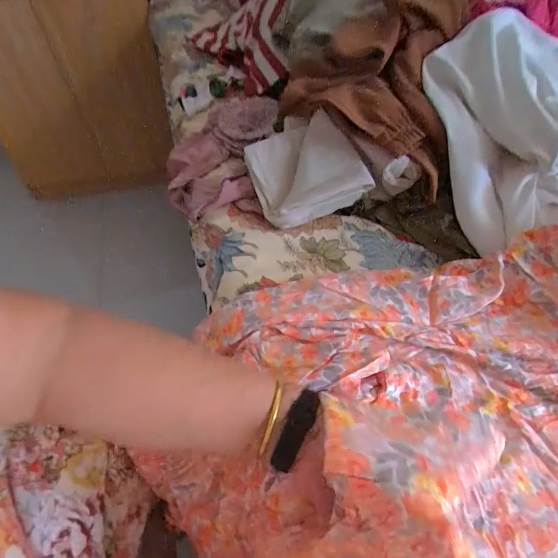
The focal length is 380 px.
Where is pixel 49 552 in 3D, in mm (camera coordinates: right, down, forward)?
(-205, 243, 335)

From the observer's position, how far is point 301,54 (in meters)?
0.656

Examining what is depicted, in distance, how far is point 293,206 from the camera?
52.0 centimetres

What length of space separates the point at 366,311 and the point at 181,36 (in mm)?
942

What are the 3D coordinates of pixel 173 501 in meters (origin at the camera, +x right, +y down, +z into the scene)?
(-0.114, 0.242, 0.408)

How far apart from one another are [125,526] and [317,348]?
281mm

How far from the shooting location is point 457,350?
0.422 meters

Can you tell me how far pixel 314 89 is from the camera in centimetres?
58.1

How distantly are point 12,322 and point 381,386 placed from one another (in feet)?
1.052

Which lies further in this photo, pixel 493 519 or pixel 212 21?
pixel 212 21

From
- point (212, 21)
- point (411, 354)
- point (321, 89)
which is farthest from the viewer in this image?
point (212, 21)

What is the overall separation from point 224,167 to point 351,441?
0.507 metres

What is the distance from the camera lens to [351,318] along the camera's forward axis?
43.2 cm

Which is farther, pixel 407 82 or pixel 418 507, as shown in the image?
pixel 407 82

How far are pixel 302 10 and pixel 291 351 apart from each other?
2.341 feet

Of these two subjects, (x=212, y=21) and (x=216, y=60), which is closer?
(x=216, y=60)

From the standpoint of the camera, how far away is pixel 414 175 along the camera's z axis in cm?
53.2

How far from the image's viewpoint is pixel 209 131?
2.257 feet

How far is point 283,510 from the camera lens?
336mm

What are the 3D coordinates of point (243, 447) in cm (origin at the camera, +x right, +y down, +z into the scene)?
(-2.7, 12.9, 28.7)

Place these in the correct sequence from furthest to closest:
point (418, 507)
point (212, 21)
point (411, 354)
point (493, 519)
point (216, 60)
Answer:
point (212, 21) > point (216, 60) > point (411, 354) > point (493, 519) > point (418, 507)

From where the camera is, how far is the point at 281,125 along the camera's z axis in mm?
616

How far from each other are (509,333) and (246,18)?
0.891 meters
